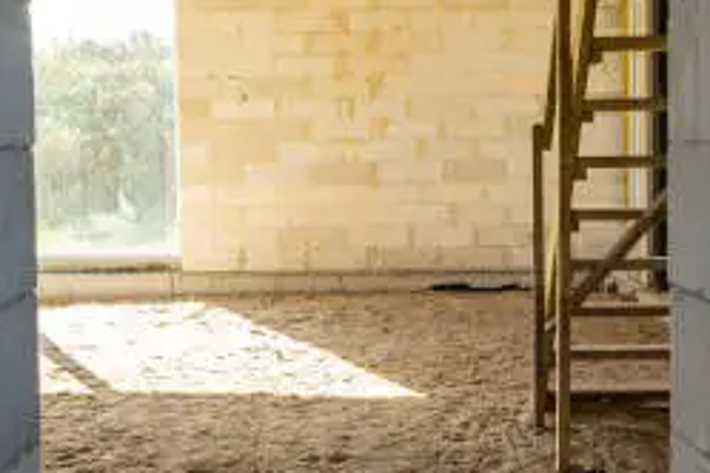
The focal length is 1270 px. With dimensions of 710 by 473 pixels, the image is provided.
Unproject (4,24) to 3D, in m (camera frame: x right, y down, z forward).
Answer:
(-0.53, -0.32, 1.90)

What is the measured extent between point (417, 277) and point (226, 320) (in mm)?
1866

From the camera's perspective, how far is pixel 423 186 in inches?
399

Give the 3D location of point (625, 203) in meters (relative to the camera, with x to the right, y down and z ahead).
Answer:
(2.09, -0.26, 9.81)

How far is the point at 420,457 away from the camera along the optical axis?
5250 mm

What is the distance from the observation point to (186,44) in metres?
10.0

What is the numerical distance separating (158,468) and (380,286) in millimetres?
5107

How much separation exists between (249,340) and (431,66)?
306cm

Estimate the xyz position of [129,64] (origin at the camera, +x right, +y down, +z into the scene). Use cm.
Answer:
(-187, -143, 1048)

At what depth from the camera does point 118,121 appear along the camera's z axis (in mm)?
10560

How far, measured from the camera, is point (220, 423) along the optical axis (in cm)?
592

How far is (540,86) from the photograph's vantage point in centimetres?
996

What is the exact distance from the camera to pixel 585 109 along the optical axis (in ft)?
16.3

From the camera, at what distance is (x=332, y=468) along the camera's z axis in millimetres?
5100

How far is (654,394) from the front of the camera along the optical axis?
19.4 ft

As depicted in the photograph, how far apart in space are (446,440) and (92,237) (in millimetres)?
5807
